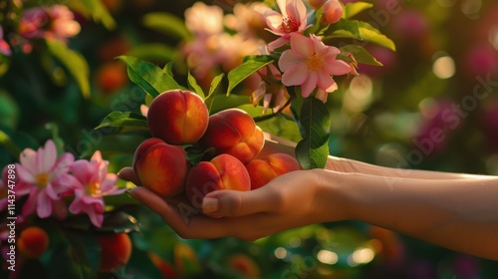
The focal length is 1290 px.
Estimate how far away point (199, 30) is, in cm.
157.0
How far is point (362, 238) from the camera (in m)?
1.567
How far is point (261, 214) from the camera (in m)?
1.008
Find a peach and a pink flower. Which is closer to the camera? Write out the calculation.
Peach: at (233, 135), depth ≈ 104.1 cm
Pink flower: at (43, 180), depth ≈ 119.3 cm
Depths: 104.1 < 119.3
Closer: peach
